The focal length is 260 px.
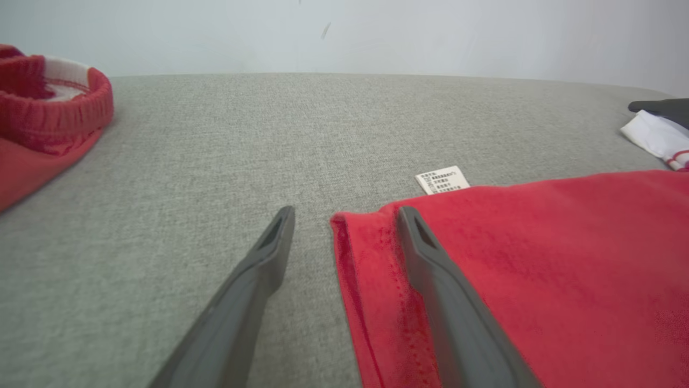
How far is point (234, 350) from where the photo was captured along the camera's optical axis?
0.192ft

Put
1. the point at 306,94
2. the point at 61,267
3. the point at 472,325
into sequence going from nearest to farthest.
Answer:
1. the point at 472,325
2. the point at 61,267
3. the point at 306,94

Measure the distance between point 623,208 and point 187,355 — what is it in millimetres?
196

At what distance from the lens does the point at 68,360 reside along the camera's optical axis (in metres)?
0.068

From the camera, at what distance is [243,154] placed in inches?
5.22

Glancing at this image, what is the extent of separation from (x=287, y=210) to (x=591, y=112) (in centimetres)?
31.5

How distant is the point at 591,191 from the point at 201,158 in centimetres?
20.6

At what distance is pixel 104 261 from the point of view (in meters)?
0.087

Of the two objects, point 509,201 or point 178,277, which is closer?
point 178,277

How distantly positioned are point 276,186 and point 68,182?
90mm

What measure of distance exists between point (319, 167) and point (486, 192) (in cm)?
8.3

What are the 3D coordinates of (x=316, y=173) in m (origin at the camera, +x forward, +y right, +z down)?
(0.129, -0.014, -0.016)

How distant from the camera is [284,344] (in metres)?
0.079

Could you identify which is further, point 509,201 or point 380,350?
point 509,201

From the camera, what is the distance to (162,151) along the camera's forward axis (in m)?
0.128

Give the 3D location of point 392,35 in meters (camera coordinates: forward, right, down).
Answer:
(0.347, 0.064, -0.230)

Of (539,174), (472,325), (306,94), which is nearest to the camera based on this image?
(472,325)

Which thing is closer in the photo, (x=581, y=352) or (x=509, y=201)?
(x=581, y=352)

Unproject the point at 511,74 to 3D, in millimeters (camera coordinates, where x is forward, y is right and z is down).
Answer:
(446, 292, -231)

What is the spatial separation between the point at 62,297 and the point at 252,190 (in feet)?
0.236

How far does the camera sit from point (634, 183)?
141 millimetres

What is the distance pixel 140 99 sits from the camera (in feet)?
0.528

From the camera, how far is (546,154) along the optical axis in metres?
0.170
